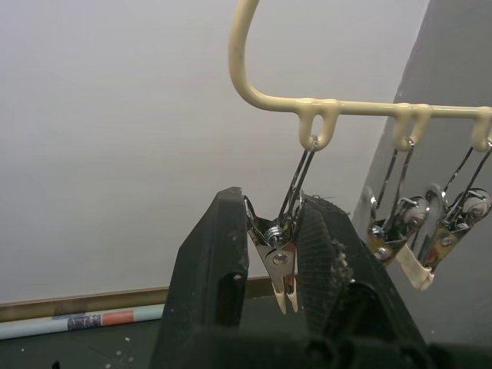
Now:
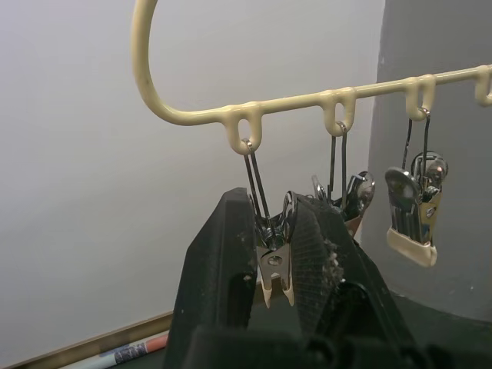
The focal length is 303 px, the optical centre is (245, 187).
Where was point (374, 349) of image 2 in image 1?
on the gripper
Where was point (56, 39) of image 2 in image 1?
out of view
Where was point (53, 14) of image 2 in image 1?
out of view
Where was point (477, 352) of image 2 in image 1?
on the gripper
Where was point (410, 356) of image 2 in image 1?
on the gripper
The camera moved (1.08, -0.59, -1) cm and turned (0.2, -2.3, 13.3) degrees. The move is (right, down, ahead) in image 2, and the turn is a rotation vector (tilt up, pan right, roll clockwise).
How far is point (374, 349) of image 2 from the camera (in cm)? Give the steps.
Match in image 1: it moves with the camera, so can't triangulate
Depth by eye ≈ 5.0 cm
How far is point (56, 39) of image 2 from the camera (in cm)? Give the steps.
Match in image 1: out of view, so can't triangulate
Depth by eye ≈ 48.9 cm
